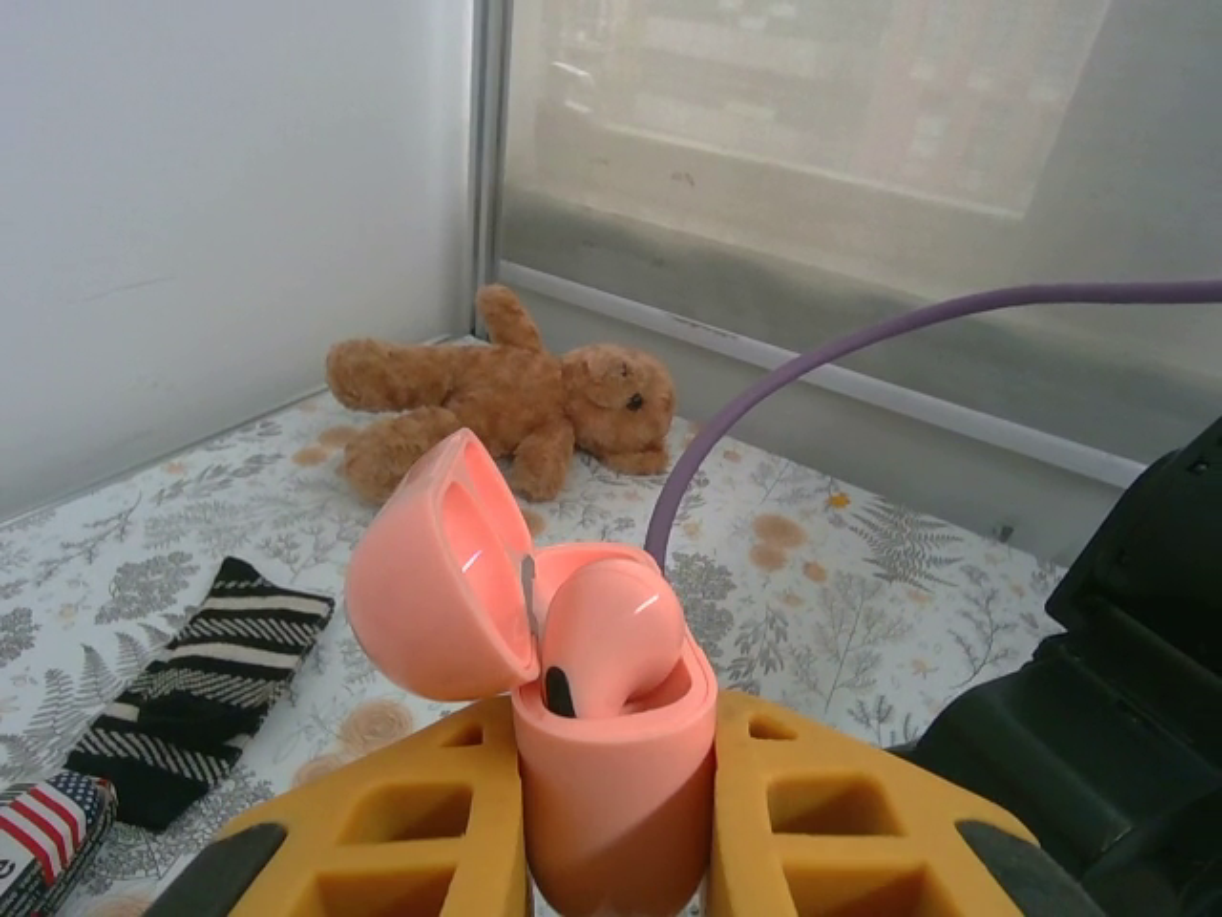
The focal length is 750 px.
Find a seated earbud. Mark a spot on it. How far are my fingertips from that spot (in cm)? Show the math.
Where the fingertips would meet: pixel (618, 738), depth ≈ 9.3 cm
Seated earbud: pixel (613, 631), depth ≈ 7.6 cm
Ahead = object depth - fingertip depth = 7.6 - 9.3 = -1.7 cm
Right of the fingertips ≈ -0.1 cm
Down from the fingertips ≈ -1.7 cm
Distance = sqrt(ahead^2 + right^2 + down^2) = sqrt((-1.7)^2 + (-0.1)^2 + (-1.7)^2) = 2.4 cm
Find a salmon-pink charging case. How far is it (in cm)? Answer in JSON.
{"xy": [617, 788], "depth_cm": 7.1}
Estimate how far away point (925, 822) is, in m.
0.062
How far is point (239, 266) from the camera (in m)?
0.687
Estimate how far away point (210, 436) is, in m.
0.716
